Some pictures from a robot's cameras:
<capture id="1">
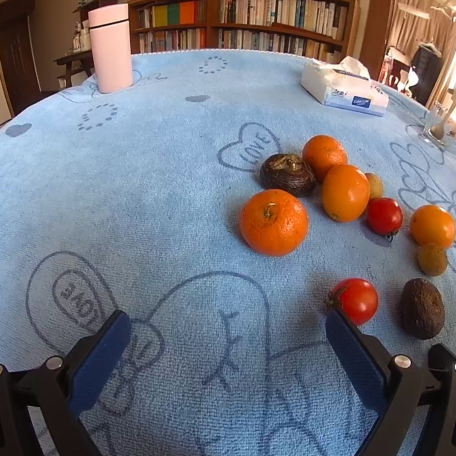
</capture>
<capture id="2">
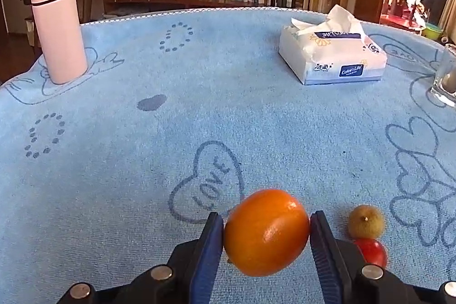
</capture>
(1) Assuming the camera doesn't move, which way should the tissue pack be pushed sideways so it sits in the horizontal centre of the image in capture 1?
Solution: Left
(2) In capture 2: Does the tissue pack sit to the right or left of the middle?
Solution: Right
